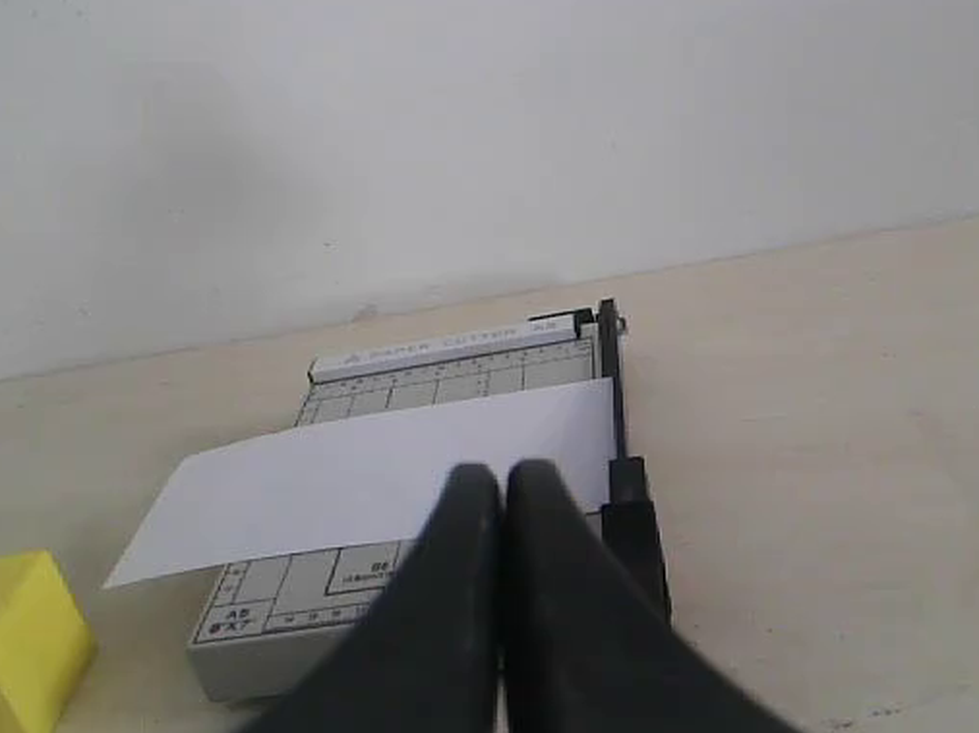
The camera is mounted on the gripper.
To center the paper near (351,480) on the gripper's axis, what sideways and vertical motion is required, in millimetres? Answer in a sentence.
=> Move the gripper 74 millimeters left and 193 millimeters down.
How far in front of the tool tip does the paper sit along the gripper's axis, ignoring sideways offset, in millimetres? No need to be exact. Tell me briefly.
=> 313 millimeters in the pointing direction.
